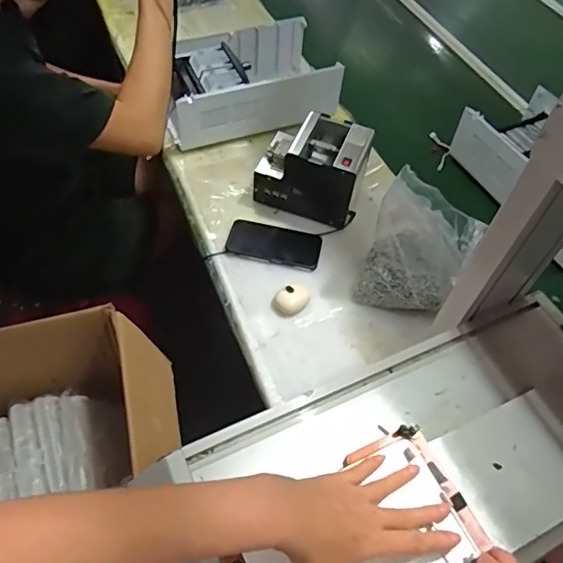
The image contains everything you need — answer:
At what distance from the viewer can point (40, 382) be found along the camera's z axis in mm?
801

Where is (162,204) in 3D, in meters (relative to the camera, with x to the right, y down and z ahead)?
(-0.285, -0.185, 1.241)

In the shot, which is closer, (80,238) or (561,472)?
(561,472)

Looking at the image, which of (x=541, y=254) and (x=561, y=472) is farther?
(x=541, y=254)

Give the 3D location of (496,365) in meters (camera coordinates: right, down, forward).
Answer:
(0.261, 0.102, 0.626)

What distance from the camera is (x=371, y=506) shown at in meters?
0.430

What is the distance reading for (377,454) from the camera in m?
0.497

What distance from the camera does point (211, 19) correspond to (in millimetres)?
1365

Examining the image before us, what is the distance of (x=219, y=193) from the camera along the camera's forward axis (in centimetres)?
99.2

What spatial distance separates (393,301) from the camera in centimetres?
83.5

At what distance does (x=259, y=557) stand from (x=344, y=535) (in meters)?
0.091

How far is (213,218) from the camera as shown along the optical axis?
0.988 meters

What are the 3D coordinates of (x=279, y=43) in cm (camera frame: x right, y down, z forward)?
(-0.5, -53.3, 115.3)

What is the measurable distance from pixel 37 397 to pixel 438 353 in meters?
0.615

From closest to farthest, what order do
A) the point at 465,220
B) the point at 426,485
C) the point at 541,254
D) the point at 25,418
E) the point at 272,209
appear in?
1. the point at 426,485
2. the point at 541,254
3. the point at 465,220
4. the point at 25,418
5. the point at 272,209

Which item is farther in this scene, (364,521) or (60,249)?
(60,249)

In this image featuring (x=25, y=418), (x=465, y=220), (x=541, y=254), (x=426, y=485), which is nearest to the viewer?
(x=426, y=485)

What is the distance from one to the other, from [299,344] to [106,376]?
32.1 centimetres

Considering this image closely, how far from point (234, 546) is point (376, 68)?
215.5cm

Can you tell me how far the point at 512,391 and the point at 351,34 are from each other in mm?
1853

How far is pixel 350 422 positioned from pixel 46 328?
44.8 centimetres

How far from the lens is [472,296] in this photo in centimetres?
61.5

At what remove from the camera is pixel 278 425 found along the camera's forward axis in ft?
1.894
